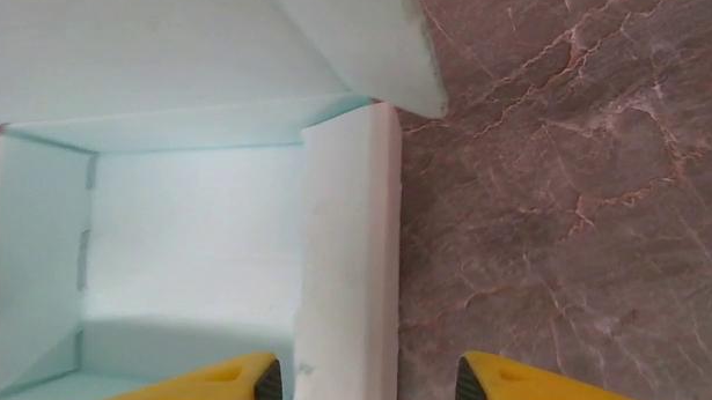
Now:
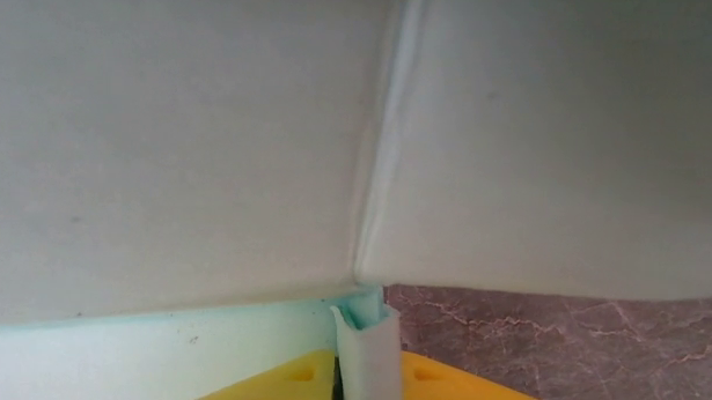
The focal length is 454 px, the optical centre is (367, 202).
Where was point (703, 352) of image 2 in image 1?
[500, 118]
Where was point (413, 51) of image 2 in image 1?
out of view
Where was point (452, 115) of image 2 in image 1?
out of view
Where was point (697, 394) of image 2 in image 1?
[501, 157]
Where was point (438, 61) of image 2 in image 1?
out of view
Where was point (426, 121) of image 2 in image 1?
out of view
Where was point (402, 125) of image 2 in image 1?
out of view
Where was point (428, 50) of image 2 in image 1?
out of view
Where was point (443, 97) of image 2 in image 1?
out of view
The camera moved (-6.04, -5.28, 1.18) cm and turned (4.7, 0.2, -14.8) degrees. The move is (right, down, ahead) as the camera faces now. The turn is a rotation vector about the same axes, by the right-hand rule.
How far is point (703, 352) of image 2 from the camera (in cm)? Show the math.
Match in image 1: (500, 118)
Lens distortion: small
Without the rotation = (500, 118) rotated by (-4.7, -0.2, 14.8) degrees = (509, 192)
Shift in x = 509 − 703 = -194 px
Pixels from centre = 509 − 367 = 142 px
Depth = (focal length × move right − pixels from centre × move ahead) ÷ shift = (454 × (-6.04) − 142 × 1.18) ÷ (-194) = (-2742.16 − 167.56) ÷ (-194) = -2909.72 ÷ (-194) = 15.0 cm
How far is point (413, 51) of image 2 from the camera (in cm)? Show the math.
Match in image 1: out of view, so can't triangulate
Depth by eye ≈ 6.0 cm
